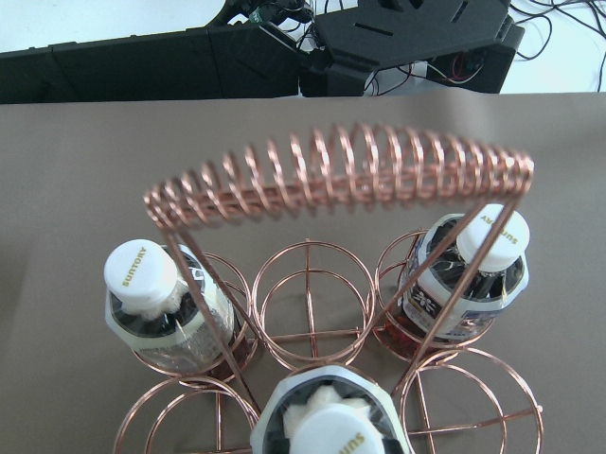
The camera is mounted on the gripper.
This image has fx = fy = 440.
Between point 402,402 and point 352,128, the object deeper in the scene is point 352,128.
